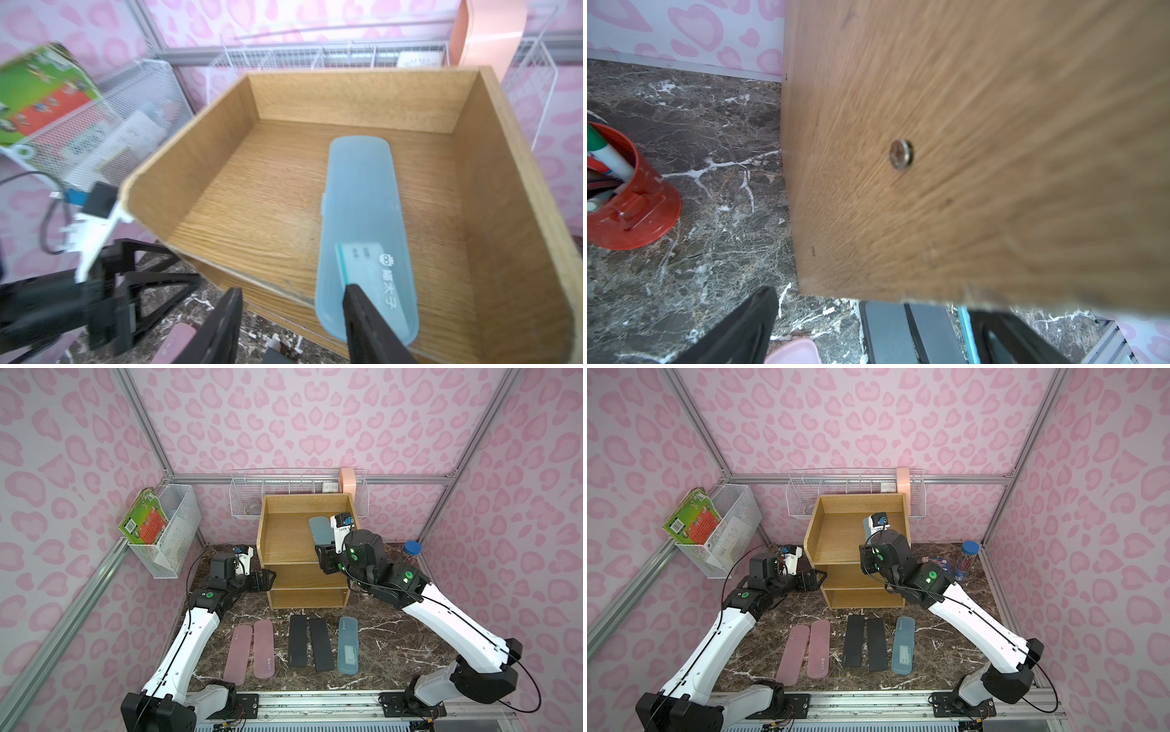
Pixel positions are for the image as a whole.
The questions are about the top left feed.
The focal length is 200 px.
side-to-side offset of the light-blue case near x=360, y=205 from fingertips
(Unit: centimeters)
Maybe 7.1 cm right.
